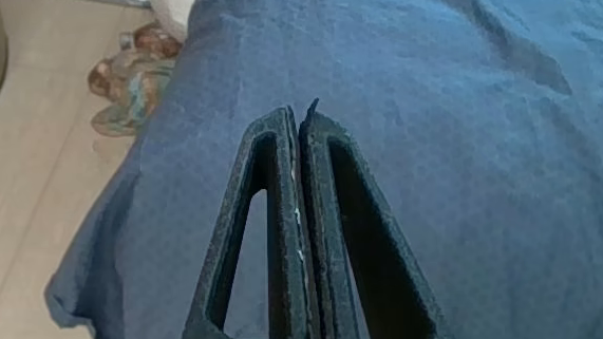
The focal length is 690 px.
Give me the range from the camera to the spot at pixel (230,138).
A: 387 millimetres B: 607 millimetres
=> A: 387 millimetres
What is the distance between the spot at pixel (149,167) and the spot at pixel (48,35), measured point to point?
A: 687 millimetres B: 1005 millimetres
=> B: 1005 millimetres
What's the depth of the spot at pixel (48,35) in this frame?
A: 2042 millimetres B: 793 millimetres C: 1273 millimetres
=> C: 1273 millimetres
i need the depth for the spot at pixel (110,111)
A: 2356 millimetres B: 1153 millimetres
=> B: 1153 millimetres
